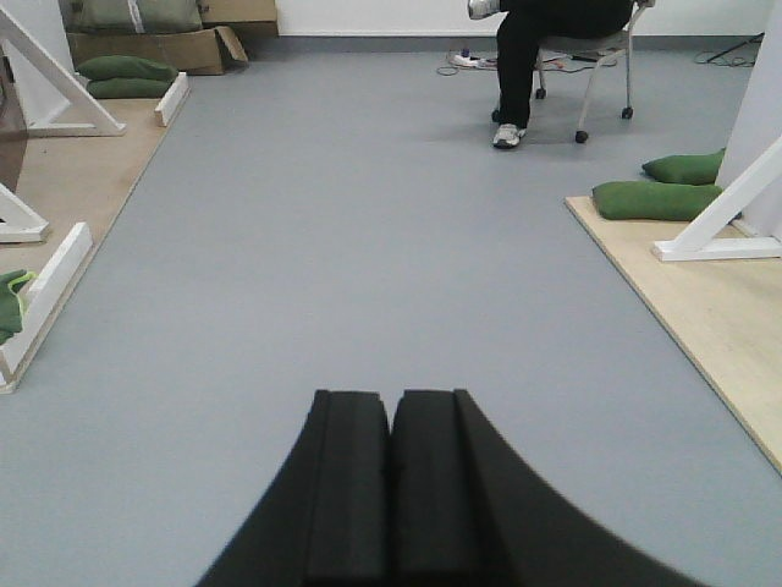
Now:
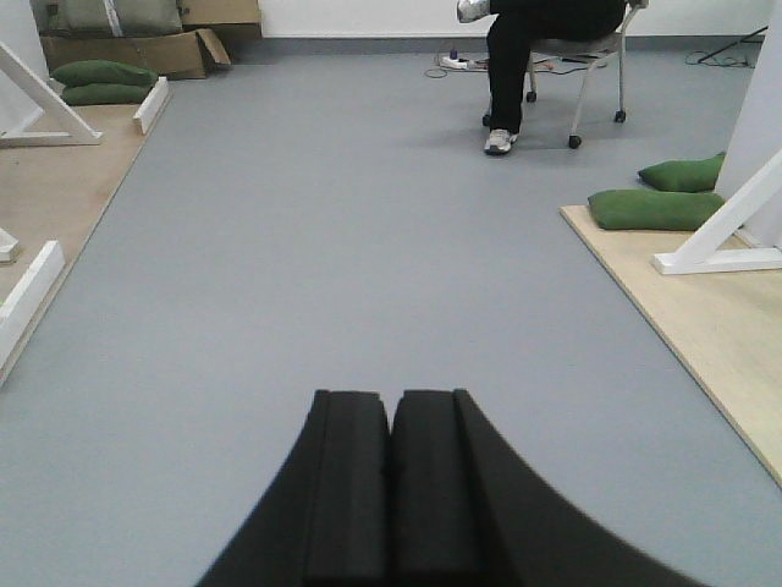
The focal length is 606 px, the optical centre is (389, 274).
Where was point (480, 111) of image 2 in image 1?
[490, 107]
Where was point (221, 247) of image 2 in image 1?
[239, 232]
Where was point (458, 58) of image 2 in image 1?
[469, 56]
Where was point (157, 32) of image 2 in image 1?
[177, 29]
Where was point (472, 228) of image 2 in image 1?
[479, 216]
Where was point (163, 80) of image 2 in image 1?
[182, 75]
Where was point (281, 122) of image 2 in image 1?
[296, 116]
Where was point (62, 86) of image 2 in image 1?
[87, 80]
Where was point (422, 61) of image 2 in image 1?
[433, 59]
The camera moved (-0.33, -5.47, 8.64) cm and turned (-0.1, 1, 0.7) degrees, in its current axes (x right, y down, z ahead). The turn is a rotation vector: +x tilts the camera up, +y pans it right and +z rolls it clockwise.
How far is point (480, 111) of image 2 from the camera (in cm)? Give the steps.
In image 1: (490, 107)
Lens distortion: small
With the camera's turn undone = (490, 107) rotated by (0.1, -1, -0.7) degrees = (477, 105)
Shift in y = 105 - 111 = -6 px, too small to triangulate
Estimated depth ≈ 313.4 cm
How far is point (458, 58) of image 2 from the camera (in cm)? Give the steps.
In image 1: (469, 56)
Lens distortion: small
With the camera's turn undone = (469, 56) rotated by (0.1, -1, -0.7) degrees = (456, 54)
Shift in y = 54 - 58 = -4 px, too small to triangulate
Estimated depth ≈ 395.4 cm
